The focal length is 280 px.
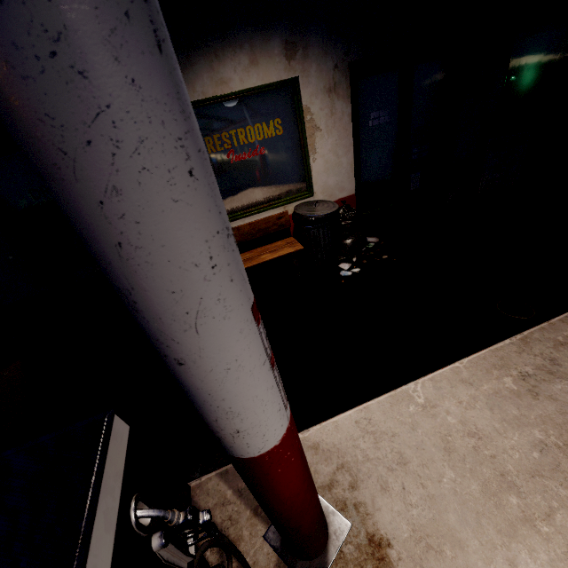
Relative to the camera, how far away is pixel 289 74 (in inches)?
143

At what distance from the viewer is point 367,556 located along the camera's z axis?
1.67 meters

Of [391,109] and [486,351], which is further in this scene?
[391,109]

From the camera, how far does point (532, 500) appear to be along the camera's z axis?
173 centimetres

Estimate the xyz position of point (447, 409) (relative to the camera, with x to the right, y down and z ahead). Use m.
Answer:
(1.30, 0.99, 2.25)

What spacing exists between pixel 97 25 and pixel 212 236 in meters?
0.31

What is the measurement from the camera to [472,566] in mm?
1558

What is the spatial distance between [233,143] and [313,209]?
1410 mm

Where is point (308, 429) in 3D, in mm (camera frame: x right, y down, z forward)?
(202, 1203, 2355)

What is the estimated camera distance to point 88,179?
1.33 ft

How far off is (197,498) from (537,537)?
2.12m

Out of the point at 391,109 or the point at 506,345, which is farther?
the point at 391,109

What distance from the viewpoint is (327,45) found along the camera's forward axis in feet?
11.8

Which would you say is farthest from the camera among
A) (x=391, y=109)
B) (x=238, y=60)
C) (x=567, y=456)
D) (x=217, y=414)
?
(x=391, y=109)

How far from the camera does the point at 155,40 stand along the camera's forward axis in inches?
15.6

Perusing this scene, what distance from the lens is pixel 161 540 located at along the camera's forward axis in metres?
0.92

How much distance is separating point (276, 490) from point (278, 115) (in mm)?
4160

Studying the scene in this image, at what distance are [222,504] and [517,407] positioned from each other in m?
2.31

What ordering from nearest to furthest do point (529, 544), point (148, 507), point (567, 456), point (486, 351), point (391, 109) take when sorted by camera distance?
point (148, 507) → point (529, 544) → point (567, 456) → point (486, 351) → point (391, 109)

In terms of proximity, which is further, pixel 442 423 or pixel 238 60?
pixel 238 60

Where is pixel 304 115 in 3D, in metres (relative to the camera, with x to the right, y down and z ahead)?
(0.29, -2.33, 3.93)

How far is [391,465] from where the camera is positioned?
6.61 feet

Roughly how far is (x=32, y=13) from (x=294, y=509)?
5.22ft
